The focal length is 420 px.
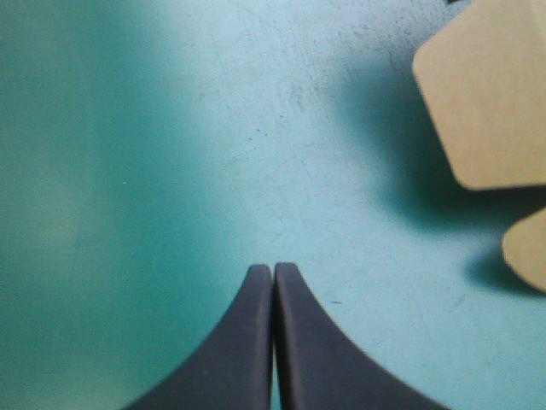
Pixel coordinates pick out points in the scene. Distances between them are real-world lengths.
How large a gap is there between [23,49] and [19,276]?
283 millimetres

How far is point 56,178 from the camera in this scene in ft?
1.372

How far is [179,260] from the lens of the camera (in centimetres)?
37.4

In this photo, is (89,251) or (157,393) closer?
(157,393)

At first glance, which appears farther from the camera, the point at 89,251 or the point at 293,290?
the point at 89,251

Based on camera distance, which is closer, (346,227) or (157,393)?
(157,393)

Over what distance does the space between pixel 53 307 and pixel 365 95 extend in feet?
1.187

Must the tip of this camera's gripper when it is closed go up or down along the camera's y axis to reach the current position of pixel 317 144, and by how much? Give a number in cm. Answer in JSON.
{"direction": "up", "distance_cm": 7.1}

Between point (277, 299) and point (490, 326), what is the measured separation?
31.3 cm

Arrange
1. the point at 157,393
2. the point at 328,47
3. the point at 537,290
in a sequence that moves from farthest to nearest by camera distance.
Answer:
the point at 328,47 > the point at 537,290 > the point at 157,393

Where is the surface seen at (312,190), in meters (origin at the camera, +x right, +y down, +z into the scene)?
(0.041, 0.007, 0.403)

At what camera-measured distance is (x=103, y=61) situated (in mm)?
491

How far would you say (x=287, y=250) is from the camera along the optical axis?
0.375 meters

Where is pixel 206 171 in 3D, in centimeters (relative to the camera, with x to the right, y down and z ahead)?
(-6.3, -1.3, 41.7)

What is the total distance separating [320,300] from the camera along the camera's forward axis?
1.159ft

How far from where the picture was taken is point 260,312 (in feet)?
0.293

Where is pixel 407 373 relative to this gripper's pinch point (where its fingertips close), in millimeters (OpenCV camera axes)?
(104, 114, 206)

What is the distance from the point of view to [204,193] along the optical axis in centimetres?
40.5

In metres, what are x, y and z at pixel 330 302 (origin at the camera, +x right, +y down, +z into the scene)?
(0.051, 0.099, 0.352)

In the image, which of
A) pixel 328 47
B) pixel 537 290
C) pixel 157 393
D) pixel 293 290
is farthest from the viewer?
pixel 328 47

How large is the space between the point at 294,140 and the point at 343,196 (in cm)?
7.8

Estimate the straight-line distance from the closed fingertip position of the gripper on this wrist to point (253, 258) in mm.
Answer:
255

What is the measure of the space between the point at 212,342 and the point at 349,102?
40.3cm

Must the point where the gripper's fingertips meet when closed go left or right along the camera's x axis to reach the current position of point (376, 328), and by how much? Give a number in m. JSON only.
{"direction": "right", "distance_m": 0.085}

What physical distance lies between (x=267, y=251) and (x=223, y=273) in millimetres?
43

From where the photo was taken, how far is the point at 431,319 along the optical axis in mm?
344

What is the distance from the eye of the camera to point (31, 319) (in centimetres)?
35.4
